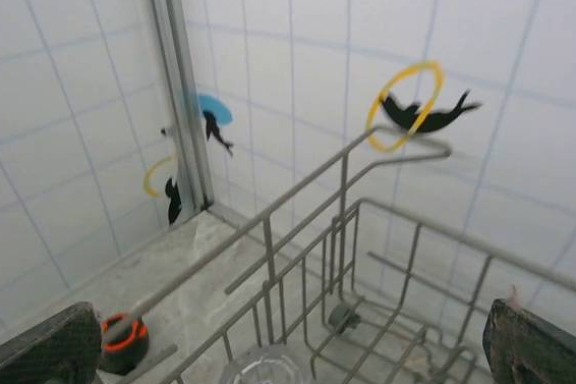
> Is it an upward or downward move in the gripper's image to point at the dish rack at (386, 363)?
down
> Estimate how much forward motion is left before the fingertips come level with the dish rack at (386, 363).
about 21.5cm
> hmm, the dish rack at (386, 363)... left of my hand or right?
right
